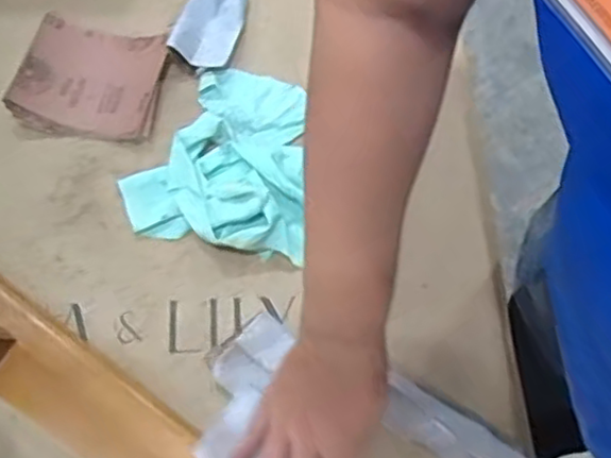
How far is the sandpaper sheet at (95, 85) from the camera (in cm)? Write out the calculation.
Endpoints: (11, 80), (157, 107)
Real size ≈ 14.3 cm
Size in pixels = √((157 - 11)² + (107 - 80)²) = 148 px
Focal length ≈ 720 px
Distance = focal length × real size / size in pixels = 720 × 14.3 / 148 = 69.6 cm
